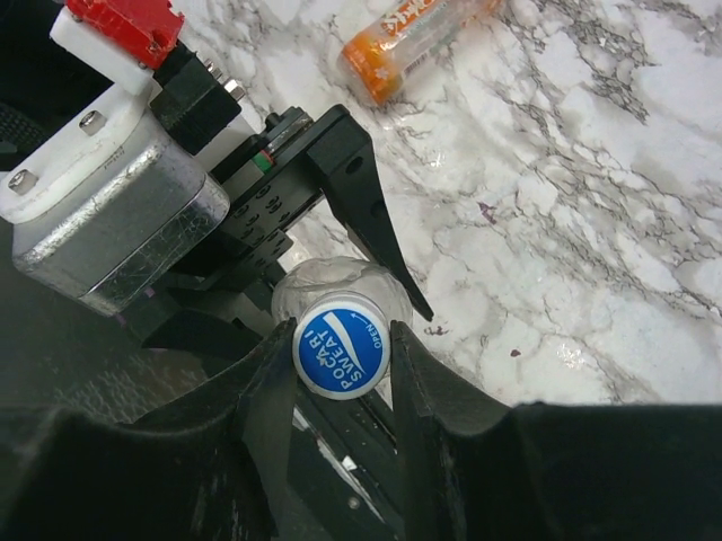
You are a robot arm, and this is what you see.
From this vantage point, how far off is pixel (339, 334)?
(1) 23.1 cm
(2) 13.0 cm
2
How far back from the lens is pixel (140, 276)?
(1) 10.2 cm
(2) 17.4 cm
1
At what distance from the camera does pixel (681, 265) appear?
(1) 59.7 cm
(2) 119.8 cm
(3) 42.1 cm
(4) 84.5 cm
3
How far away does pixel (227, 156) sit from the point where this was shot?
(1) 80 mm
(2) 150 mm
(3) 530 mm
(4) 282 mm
2
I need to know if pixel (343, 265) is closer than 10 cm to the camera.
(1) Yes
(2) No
2
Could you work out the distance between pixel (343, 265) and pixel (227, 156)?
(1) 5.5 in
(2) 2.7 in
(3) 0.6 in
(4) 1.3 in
2
